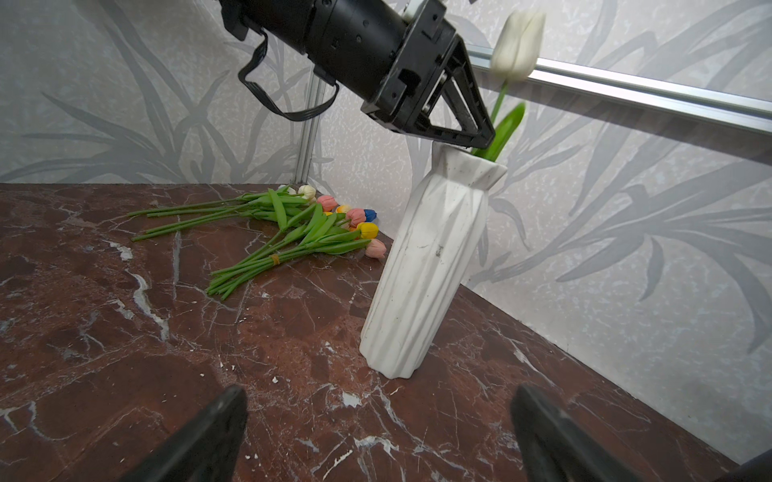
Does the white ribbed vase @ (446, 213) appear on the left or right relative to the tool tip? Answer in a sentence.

For the white ribbed vase, it's right.

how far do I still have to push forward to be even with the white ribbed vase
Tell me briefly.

16cm more.

